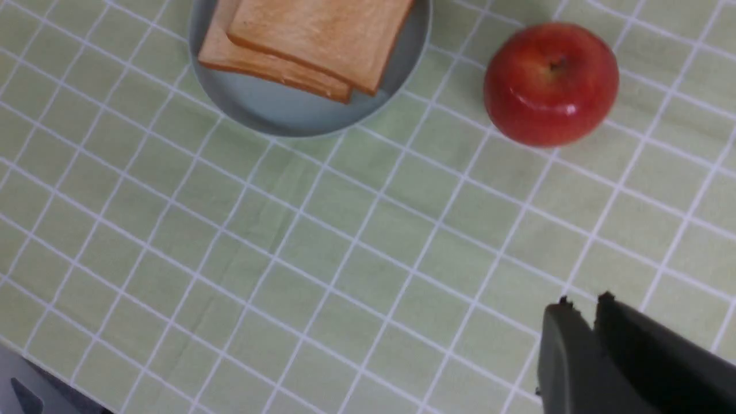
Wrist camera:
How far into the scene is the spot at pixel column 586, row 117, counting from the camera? About 0.309 metres from the camera.
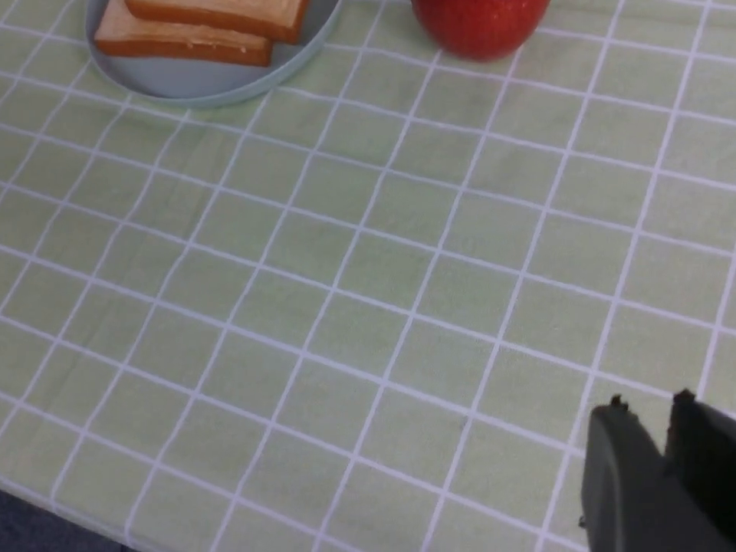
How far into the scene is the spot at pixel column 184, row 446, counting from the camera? About 0.359 metres from the camera.
